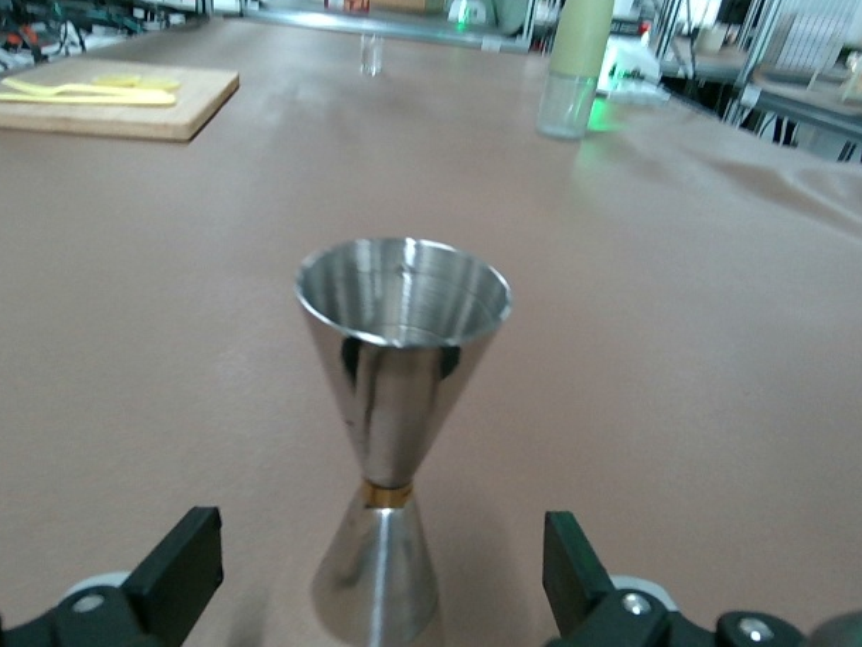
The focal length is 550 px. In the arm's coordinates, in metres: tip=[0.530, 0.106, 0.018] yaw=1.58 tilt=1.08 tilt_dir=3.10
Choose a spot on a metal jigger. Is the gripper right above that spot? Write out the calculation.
Metal jigger: at (404, 313)
Spot straight below the gripper: (380, 584)
Offset right in the image ≈ 0.001 m
Offset up in the image ≈ 0.012 m
Image right, in the arm's axes = (cos(yaw), sin(yaw)) = (cos(1.58), sin(1.58)) = (-0.009, 1.000)
Image up, in the arm's axes = (-sin(yaw), cos(yaw)) = (-1.000, -0.009)
Move = offset right × image right + offset up × image up = 0.001 × (-0.009, 1.000) + 0.012 × (-1.000, -0.009) = (-0.012, 0.001) m
New position = tip + move = (0.530, 0.106) + (-0.012, 0.001) = (0.518, 0.107) m
Length of the move = √((-0.012)² + 0.001²) = 0.012 m
Lined up (within 0.02 m)? 0.012 < 0.02, so yes
